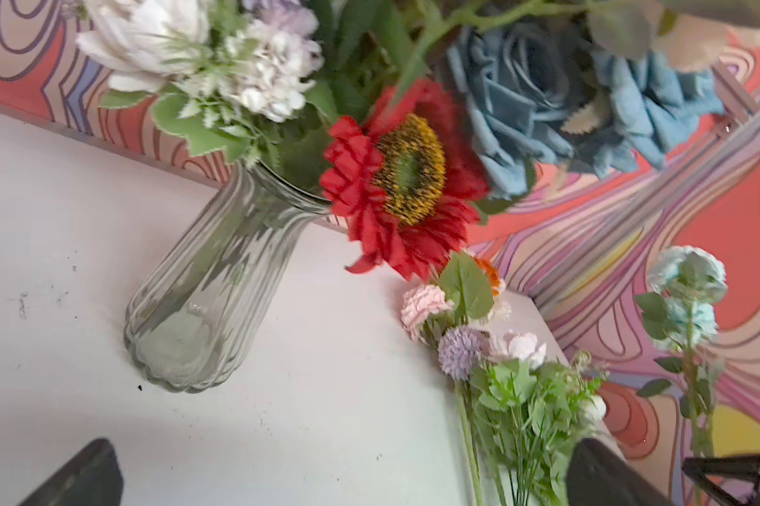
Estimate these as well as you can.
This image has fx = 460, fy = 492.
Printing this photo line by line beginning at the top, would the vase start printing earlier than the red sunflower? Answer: No
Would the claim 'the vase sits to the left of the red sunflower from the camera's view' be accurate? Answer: Yes
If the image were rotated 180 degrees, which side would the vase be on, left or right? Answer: Right
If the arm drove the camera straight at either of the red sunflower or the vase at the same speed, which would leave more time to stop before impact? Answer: The vase
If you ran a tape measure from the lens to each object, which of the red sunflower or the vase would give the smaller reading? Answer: The red sunflower
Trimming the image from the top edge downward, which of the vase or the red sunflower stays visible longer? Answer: The vase
